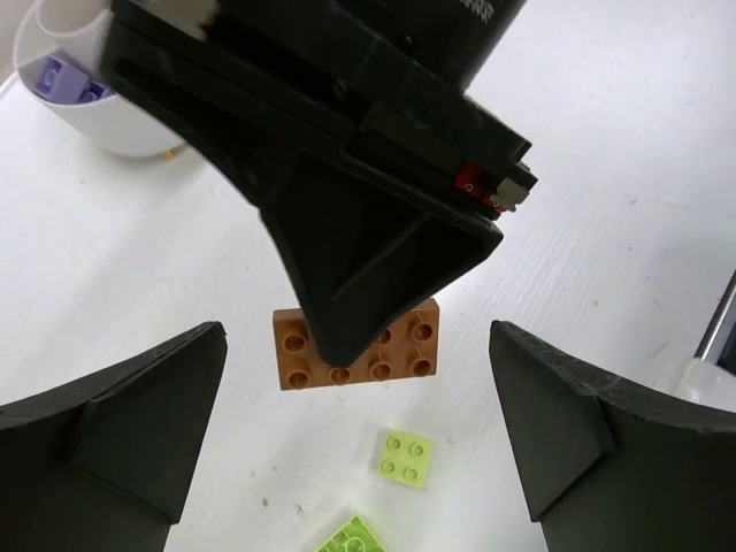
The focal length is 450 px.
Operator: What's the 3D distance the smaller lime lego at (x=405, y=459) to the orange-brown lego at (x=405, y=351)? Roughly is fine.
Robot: 166 millimetres.
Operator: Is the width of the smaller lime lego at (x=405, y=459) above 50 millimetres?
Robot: No.
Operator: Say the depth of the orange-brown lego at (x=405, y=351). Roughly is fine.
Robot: 171 millimetres.
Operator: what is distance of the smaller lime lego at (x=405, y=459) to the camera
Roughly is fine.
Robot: 307 millimetres.
